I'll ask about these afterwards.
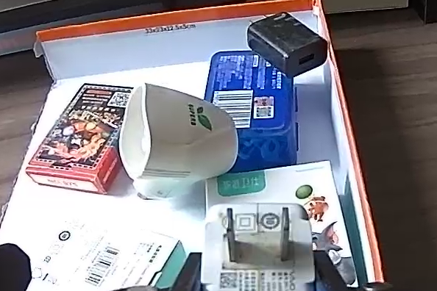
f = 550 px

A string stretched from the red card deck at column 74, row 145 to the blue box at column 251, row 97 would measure 0.122 m.
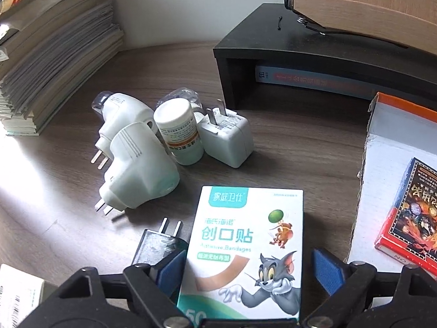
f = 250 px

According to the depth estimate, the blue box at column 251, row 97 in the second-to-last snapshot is 0.345 m from the camera.
